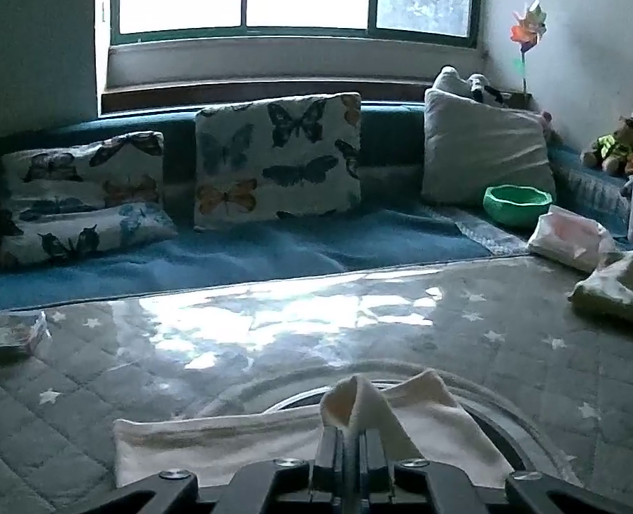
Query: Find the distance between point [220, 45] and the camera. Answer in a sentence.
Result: I'd say 2.40m.
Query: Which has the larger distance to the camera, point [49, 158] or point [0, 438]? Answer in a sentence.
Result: My answer is point [49, 158].
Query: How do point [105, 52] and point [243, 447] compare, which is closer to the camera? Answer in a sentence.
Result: Point [243, 447] is in front.
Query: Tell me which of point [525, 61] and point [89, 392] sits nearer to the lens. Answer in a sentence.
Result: Point [89, 392] is nearer.
